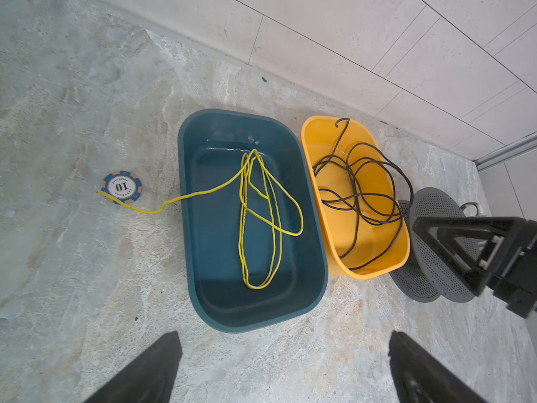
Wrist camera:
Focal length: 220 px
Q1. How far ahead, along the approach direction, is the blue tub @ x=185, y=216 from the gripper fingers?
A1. 5.6 inches.

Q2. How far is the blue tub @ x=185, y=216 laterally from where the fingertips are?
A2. 3.8 inches to the left.

